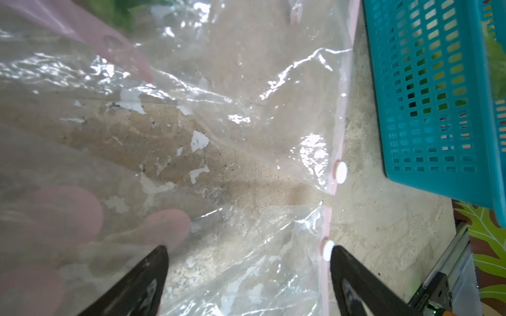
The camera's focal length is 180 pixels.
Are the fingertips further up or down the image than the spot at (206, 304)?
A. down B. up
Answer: B
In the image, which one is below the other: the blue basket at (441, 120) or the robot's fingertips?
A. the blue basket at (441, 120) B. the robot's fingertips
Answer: B
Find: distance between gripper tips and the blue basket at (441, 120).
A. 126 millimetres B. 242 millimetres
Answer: B
